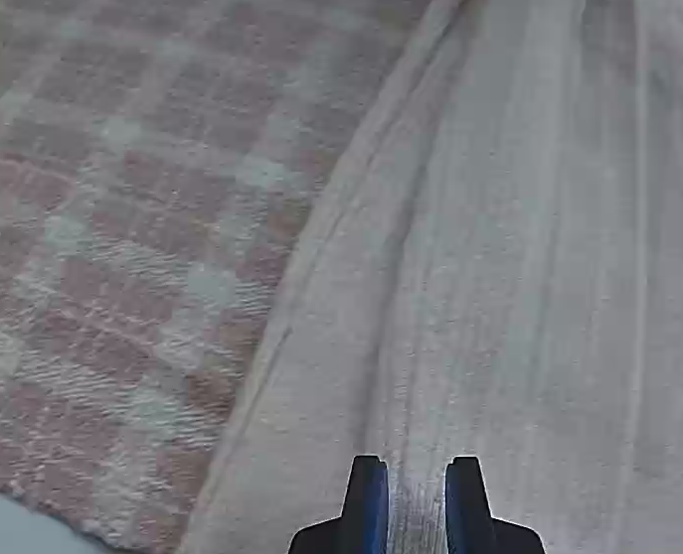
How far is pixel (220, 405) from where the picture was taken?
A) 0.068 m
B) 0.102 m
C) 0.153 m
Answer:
C) 0.153 m
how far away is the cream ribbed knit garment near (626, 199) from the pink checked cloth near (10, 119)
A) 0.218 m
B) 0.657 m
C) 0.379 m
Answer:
A) 0.218 m
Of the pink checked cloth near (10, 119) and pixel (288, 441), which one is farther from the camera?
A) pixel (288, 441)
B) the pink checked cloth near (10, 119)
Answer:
B) the pink checked cloth near (10, 119)
